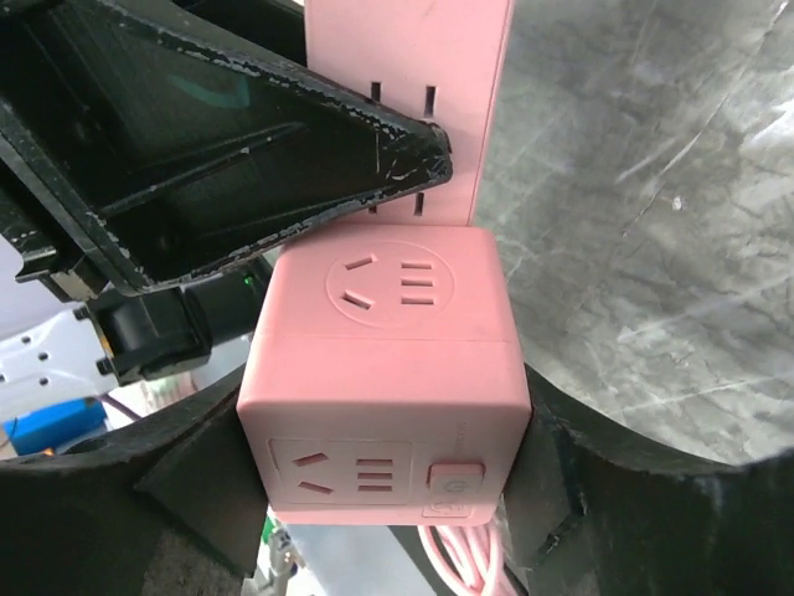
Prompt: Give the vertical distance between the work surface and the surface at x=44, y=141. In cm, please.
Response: 16.1

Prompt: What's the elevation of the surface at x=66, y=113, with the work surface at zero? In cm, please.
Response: 15.5

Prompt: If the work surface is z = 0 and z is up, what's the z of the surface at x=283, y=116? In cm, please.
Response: 11.8

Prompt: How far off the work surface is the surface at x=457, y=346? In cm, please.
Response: 10.7

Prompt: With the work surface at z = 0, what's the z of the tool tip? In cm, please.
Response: 9.6

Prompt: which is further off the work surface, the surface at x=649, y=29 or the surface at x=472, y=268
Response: surface at x=472, y=268

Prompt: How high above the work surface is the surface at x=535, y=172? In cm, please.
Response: 0.0

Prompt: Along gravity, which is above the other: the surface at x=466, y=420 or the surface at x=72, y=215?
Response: surface at x=72, y=215

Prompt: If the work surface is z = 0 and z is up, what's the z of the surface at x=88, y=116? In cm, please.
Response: 15.1

